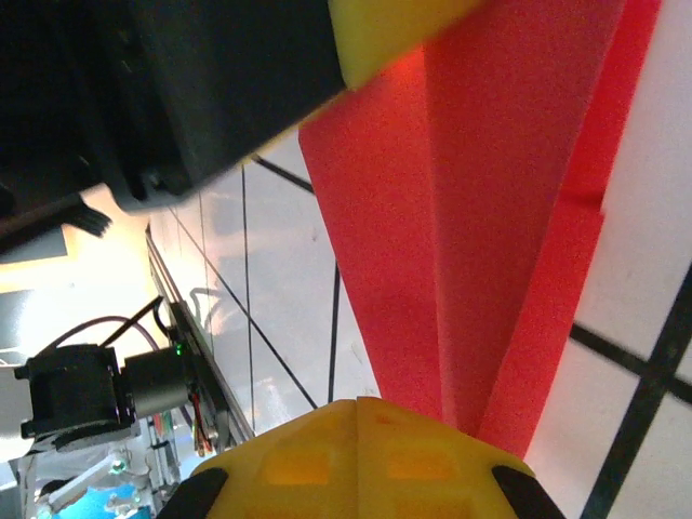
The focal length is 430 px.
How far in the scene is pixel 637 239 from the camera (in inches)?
2.67

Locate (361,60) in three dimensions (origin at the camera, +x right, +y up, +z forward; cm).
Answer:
(0.3, 3.2, 6.7)

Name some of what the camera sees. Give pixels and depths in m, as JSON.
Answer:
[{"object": "paper", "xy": [487, 216], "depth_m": 0.082}]

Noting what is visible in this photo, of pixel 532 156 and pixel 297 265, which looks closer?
pixel 532 156

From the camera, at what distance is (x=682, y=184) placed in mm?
62

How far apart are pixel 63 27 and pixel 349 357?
125mm

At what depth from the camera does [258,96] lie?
0.232ft

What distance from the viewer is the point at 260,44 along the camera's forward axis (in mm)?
67

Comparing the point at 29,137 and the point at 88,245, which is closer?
the point at 29,137

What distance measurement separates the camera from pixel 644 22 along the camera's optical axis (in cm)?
6.1

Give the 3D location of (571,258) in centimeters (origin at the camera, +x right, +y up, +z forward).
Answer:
(4.0, 0.1, 7.4)

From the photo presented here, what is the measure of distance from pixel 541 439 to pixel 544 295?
0.04 metres

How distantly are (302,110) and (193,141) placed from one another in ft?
0.07

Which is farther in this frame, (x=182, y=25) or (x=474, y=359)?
(x=474, y=359)

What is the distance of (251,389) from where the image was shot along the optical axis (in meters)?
0.29

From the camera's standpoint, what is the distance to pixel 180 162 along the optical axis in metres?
0.08

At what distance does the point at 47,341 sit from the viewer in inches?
25.76

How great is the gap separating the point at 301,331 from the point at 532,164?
0.14 m
